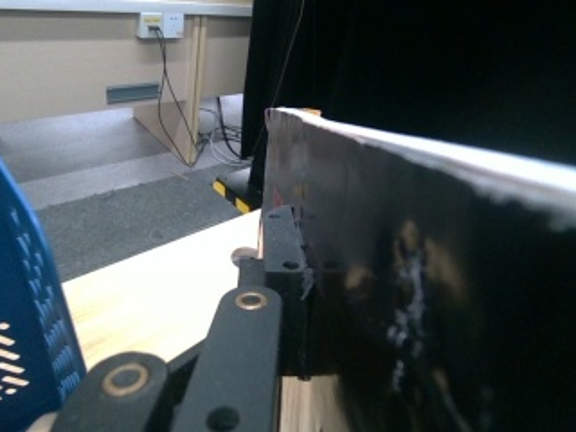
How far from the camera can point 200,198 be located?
169.3cm

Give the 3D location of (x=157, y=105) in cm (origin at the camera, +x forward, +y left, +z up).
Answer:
(160.7, 55.0, 46.5)

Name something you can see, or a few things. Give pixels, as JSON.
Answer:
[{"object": "magazine", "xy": [459, 297]}]

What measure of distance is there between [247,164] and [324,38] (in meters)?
0.74

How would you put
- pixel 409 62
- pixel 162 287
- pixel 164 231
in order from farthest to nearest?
pixel 164 231 > pixel 409 62 > pixel 162 287

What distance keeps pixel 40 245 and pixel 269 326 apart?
153mm

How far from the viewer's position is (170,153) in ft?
6.33

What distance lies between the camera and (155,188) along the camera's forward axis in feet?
5.53

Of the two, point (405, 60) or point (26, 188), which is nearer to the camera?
point (405, 60)

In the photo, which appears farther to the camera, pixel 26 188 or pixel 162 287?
pixel 26 188

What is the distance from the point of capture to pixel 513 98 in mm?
1104

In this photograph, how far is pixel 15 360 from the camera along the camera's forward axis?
0.28m

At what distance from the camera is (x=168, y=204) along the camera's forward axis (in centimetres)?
161.5

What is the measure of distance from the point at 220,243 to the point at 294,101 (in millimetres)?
1143

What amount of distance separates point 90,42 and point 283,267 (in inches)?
58.28

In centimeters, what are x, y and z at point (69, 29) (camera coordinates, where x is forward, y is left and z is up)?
(120.3, 70.3, 59.9)

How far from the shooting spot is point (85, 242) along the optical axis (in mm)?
1346

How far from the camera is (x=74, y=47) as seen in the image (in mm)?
1245
